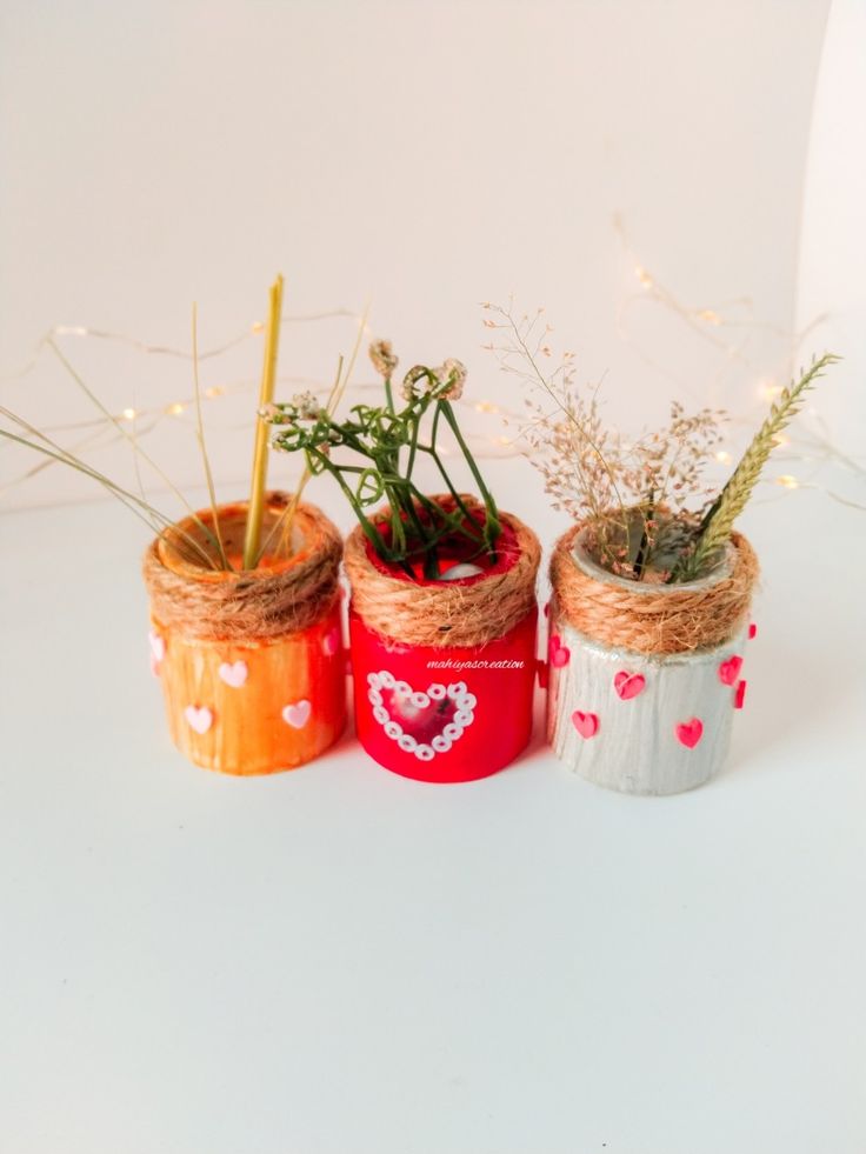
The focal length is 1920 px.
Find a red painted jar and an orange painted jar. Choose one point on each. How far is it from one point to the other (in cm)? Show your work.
Red painted jar: pixel (444, 658), depth ≈ 59.8 cm
Orange painted jar: pixel (250, 639), depth ≈ 60.3 cm
Difference in the image plane ≈ 6.1 cm
Depth difference = 60.3 - 59.8 = 0.5 cm
Total distance = √(difference in the image plane² + depth difference²) = √(6.1² + 0.5²) = 6.1 cm
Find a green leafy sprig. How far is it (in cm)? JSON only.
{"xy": [747, 473], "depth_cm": 57.5}
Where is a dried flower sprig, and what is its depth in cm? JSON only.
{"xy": [631, 473], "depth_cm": 59.7}
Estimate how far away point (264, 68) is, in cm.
75.7
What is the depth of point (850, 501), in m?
0.81
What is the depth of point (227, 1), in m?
0.74
